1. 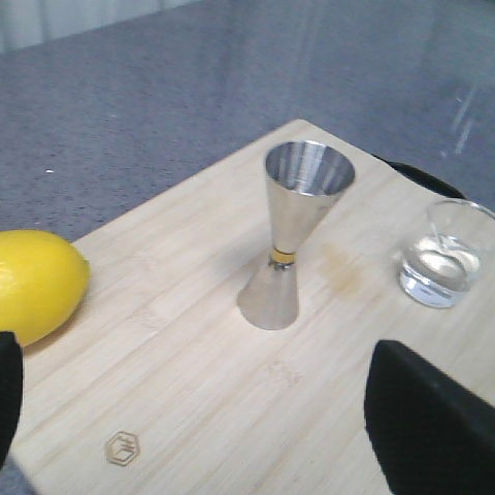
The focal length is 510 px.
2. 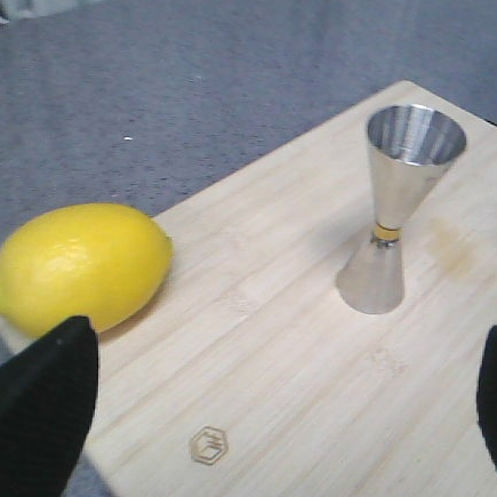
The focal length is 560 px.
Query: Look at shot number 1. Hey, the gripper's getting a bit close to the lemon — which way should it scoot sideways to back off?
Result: right
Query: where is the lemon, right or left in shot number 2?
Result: left
